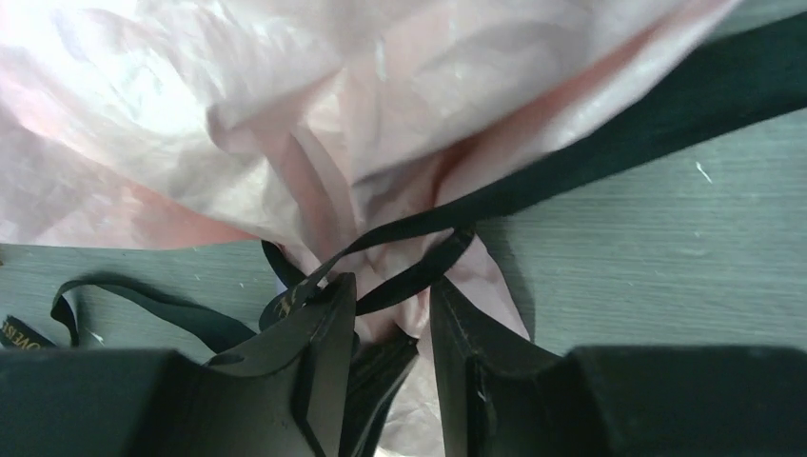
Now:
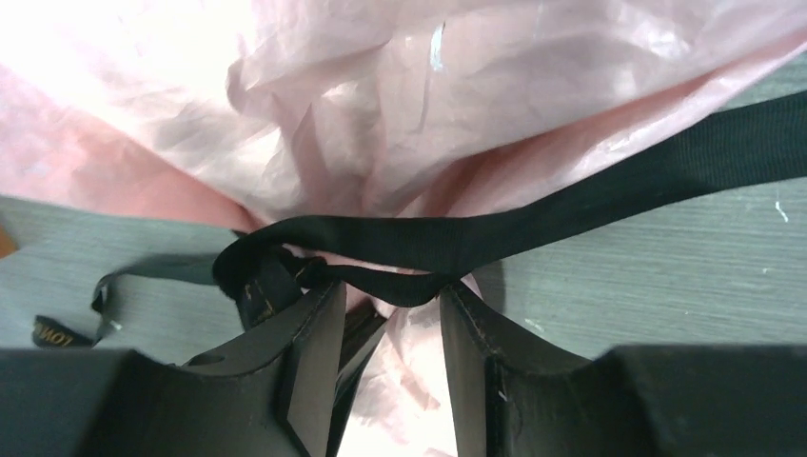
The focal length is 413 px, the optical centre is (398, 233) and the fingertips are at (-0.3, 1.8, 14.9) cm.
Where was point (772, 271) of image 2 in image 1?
[704, 234]
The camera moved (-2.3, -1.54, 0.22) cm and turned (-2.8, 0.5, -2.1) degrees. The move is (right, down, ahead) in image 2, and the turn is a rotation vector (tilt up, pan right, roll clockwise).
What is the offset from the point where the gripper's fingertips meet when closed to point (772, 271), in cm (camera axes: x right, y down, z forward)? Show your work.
Same point in image 1: (704, 234)
Lens distortion: small
Without the rotation = (704, 234) rotated by (2.8, -0.5, 2.1) degrees = (699, 225)
Disparity in x = 699 - 772 = -73 px
Pixels from centre = 699 - 398 = 301 px
Depth = (focal length × move right - pixels from centre × move ahead) / disparity = (413 × (-2.3) - 301 × 0.22) / (-73) = (-949.9 - 66.22) / (-73) = -1016.12 / (-73) = 13.9 cm
Right of the camera ≈ 12.8 cm
Down from the camera ≈ 1.3 cm
Offset = (right, down, depth) - fingertips = (12.8, 1.3, 13.9) - (-0.3, 1.8, 14.9) = (13.1, -0.5, -1.0) cm
Is that point where the fingertips would close? no
